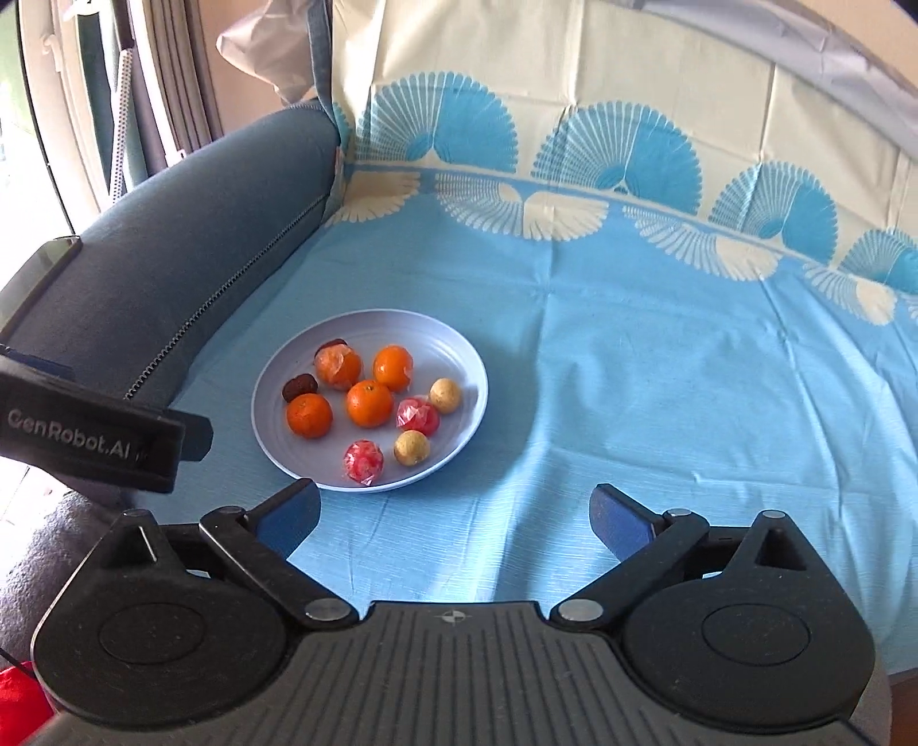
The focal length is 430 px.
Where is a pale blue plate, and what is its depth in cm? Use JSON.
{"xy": [459, 367], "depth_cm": 37.5}
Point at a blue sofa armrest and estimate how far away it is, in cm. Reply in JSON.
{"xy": [171, 241], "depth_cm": 35.3}
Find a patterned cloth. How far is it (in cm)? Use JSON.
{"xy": [659, 356], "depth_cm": 40.1}
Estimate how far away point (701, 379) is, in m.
0.379
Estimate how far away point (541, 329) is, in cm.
43.1
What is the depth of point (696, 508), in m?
0.287
